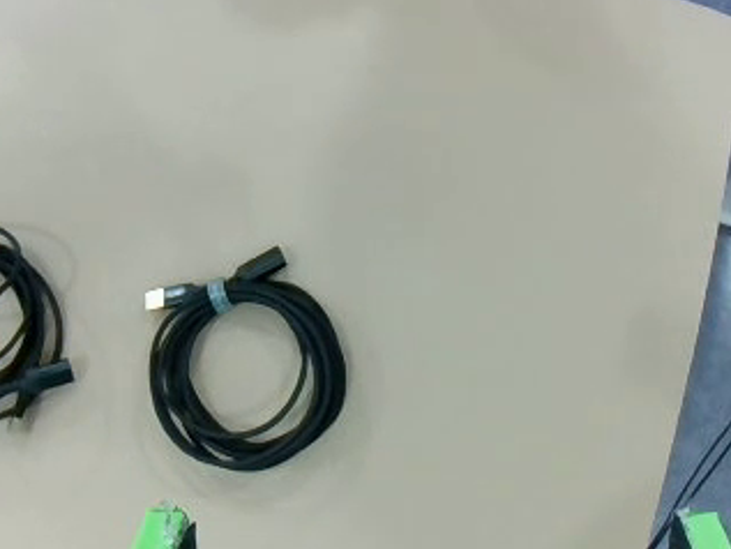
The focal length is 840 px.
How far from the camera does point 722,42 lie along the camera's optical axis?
57.9 cm

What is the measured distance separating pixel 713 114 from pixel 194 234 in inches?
14.83

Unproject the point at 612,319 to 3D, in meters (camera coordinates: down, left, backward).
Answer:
(0.028, -0.160, -0.527)

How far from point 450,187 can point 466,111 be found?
0.194ft

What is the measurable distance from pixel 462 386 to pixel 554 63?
243 mm

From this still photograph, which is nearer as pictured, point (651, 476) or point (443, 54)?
point (651, 476)

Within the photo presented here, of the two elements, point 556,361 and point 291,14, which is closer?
point 556,361

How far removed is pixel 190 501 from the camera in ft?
1.686

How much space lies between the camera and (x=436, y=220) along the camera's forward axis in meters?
0.554

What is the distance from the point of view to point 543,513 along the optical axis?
0.495 meters

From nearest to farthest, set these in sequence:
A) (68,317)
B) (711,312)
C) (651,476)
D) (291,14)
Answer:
(651,476) < (68,317) < (291,14) < (711,312)

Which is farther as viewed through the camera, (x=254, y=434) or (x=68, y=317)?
(x=68, y=317)

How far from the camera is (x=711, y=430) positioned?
136.1 centimetres

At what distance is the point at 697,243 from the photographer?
1.760 ft

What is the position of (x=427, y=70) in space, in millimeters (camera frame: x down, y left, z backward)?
(-146, -44, -587)

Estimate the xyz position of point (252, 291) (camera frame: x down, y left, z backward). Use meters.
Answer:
(0.011, 0.072, -0.530)

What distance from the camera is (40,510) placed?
1.701 feet

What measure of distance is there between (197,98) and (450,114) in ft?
0.602

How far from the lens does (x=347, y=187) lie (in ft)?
1.858

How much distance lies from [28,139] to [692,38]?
506mm

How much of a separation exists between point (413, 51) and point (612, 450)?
31.0 cm

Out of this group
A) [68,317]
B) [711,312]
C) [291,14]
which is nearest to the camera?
[68,317]

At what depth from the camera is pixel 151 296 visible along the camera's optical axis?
0.539 metres
